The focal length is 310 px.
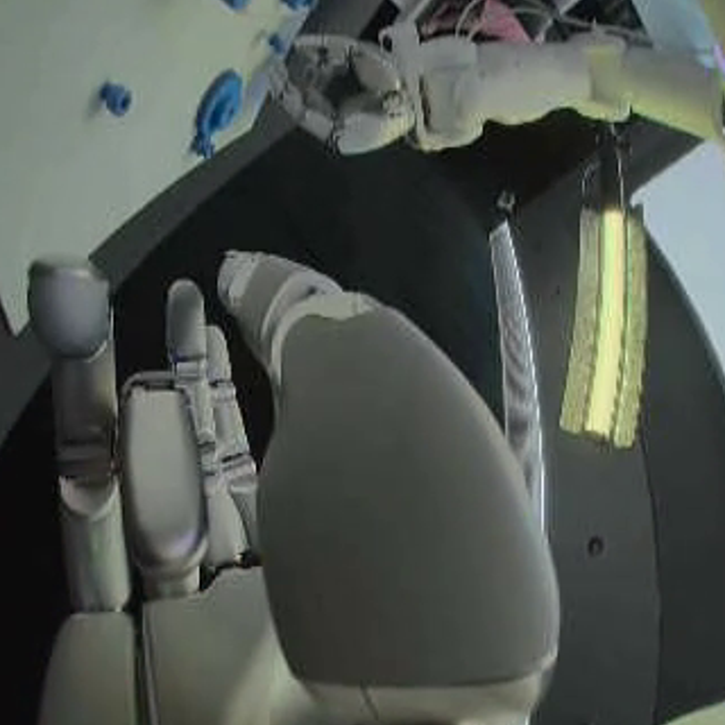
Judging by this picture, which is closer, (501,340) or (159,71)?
(159,71)

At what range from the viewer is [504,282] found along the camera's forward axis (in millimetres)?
2790

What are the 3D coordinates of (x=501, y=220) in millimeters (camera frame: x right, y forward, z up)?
(1564, 3114, 1233)

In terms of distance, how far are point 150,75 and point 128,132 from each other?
0.04m

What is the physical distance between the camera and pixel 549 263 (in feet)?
7.67

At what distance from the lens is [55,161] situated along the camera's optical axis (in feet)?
0.32

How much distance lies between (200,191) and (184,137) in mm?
183

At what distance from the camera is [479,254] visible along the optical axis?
2.74 meters

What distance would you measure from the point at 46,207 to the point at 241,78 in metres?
0.22

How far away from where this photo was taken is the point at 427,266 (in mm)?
1921

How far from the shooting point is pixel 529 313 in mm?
2373

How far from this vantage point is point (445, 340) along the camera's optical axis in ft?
6.00

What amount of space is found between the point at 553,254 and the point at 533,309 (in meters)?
0.44

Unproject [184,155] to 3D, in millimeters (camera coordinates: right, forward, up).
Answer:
(-180, 259, 183)

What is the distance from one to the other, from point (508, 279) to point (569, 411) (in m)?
2.54

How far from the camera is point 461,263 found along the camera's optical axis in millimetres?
2347

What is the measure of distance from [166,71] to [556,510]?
2.09m

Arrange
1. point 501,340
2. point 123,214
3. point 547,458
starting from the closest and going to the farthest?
point 123,214
point 547,458
point 501,340

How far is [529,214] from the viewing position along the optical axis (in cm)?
277.4

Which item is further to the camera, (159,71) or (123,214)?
(123,214)

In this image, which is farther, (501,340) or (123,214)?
(501,340)

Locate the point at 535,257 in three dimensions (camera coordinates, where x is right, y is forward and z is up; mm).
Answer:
(1580, 2516, 755)

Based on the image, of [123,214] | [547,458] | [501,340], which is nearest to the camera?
[123,214]
